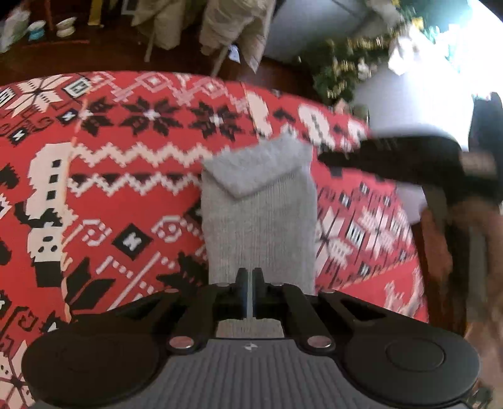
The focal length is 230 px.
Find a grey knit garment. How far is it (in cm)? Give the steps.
Location: (259, 192)
Edge pixels: (201, 212), (316, 214)
Size in pixels = sqrt((316 - 201)**2 + (214 - 212)**2) = 115 px
Actual size ~ 11.2 cm
Distance = focal length * actual size / size in pixels = 230 * 11.2 / 115 = 22.4 cm
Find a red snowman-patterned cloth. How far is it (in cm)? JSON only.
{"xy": [102, 155], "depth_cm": 19.4}
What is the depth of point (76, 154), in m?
0.180
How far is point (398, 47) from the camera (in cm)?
77.5
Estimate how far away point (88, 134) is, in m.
0.192
